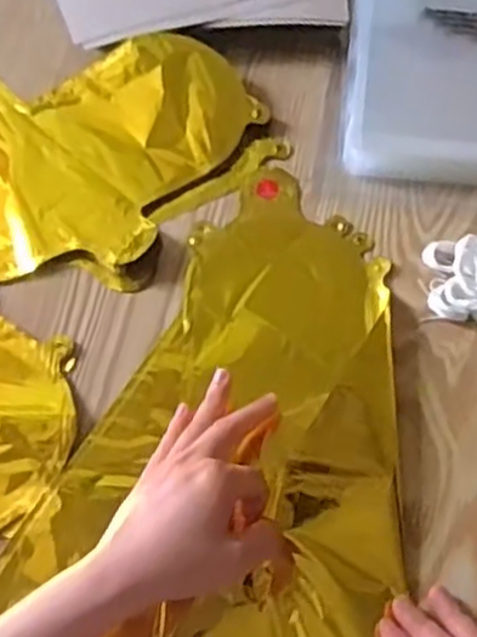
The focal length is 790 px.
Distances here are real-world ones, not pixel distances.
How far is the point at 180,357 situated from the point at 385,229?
0.548 feet

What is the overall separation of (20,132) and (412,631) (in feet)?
1.444

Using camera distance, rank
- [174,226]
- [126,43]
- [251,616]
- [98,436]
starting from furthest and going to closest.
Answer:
[126,43] > [174,226] > [98,436] > [251,616]

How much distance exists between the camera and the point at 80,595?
0.379 m

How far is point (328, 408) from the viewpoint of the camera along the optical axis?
0.471 metres

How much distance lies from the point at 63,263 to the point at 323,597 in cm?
28.4

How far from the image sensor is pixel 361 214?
1.859 ft

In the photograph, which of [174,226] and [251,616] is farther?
[174,226]

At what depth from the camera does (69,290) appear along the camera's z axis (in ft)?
1.817

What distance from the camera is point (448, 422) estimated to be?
483 millimetres

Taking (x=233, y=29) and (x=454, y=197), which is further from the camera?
(x=233, y=29)

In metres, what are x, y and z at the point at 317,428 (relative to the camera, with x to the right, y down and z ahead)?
(0.047, 0.066, 0.466)

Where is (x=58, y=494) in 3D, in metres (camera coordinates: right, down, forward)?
(-0.107, 0.106, 0.481)

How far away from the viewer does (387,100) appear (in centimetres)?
58.6

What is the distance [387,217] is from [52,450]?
0.273 metres

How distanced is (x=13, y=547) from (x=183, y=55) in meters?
0.369

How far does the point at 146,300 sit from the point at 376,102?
215 mm

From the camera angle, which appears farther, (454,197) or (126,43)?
(126,43)

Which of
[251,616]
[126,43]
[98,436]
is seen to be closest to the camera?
[251,616]

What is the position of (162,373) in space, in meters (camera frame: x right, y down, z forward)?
(-0.048, 0.036, 0.517)

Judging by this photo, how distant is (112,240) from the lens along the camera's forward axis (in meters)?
0.561

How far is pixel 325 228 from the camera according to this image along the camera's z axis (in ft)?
1.843

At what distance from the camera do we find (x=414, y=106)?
0.586 metres
